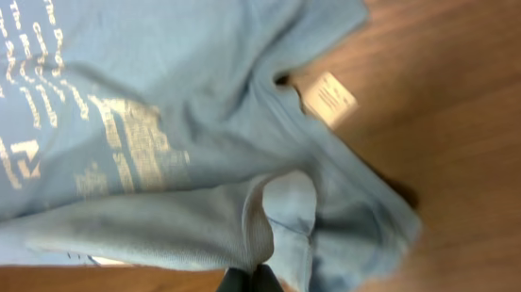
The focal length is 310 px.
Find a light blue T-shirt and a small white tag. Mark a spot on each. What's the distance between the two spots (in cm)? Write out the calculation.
Light blue T-shirt: at (126, 121), depth ~ 25.0 cm
Small white tag: at (330, 103), depth ~ 19.5 cm
Offset across the image ~ 15.2 cm
Depth offset = 25.0 - 19.5 = 5.5 cm
Total distance = sqrt(offset across the image**2 + depth offset**2) = sqrt(15.2**2 + 5.5**2) = 16.2 cm
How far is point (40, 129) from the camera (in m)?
0.289
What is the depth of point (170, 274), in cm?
28.9
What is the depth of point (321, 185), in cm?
21.2
